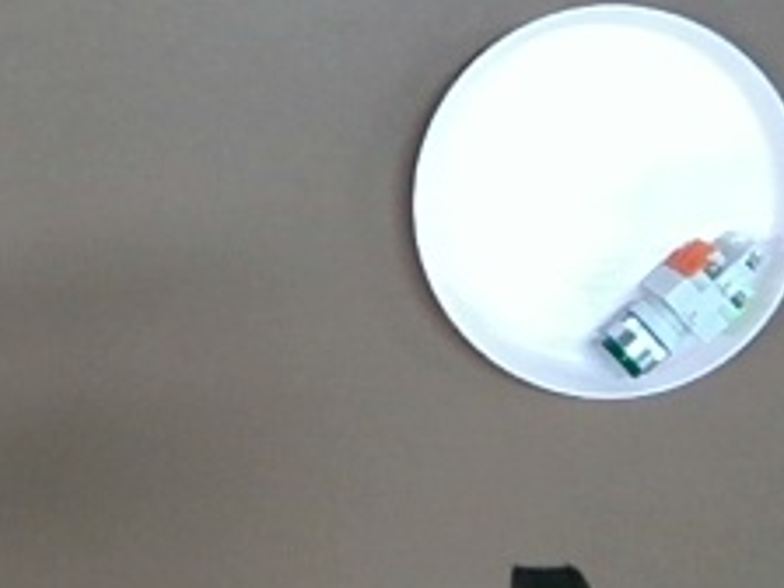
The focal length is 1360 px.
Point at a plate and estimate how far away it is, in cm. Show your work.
Pixel: (607, 134)
Endpoints: (610, 5), (610, 397)
Span in the image = 397 − 5 = 392 px
Physical span ≈ 18.4 cm
Distance = focal length × physical span ÷ span in the image = 1360 × 18.4 ÷ 392 = 63.8 cm
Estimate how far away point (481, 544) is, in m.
0.654
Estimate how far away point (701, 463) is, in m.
0.651
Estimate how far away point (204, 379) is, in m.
0.653
